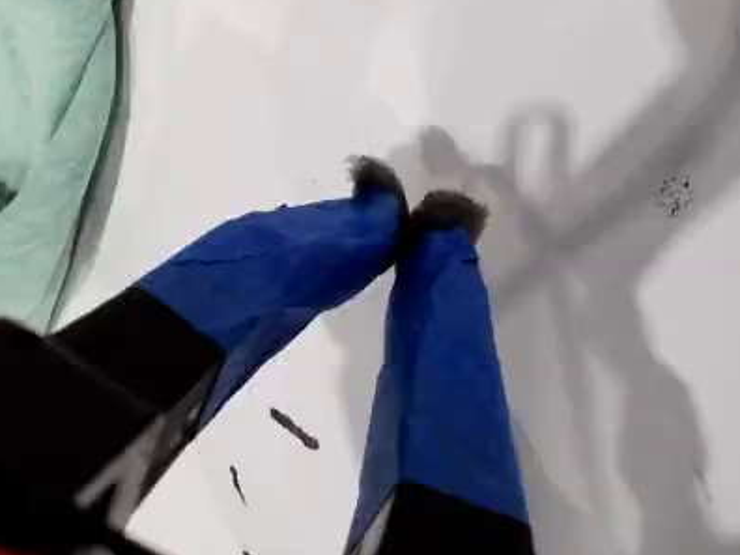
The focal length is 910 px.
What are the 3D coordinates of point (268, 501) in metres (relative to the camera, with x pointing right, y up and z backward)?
(-0.025, -0.054, -0.220)

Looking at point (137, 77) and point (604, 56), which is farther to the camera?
point (137, 77)

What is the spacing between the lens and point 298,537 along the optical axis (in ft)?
0.708

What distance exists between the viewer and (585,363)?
0.156 m

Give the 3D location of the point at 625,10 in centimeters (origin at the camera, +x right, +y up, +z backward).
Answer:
(3.9, 4.1, -14.0)

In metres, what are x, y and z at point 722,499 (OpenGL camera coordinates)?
(0.057, -0.036, -0.146)

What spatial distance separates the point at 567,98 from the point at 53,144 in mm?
140

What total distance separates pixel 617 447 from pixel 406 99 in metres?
0.073

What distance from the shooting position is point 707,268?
139 mm

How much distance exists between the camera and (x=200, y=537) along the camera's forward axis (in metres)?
0.240

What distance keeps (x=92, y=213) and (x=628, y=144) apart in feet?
0.493

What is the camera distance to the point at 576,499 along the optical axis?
16.3 centimetres

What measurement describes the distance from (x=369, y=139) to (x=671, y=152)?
0.194 feet

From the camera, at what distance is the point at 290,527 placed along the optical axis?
21.7 centimetres

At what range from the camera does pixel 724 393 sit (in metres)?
0.142

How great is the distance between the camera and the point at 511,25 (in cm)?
15.2

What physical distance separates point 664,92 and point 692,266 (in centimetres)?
2.7

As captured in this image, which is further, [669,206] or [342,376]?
[342,376]

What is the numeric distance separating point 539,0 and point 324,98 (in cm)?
5.0

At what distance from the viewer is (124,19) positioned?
21.8 centimetres

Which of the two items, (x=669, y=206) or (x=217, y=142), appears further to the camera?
(x=217, y=142)
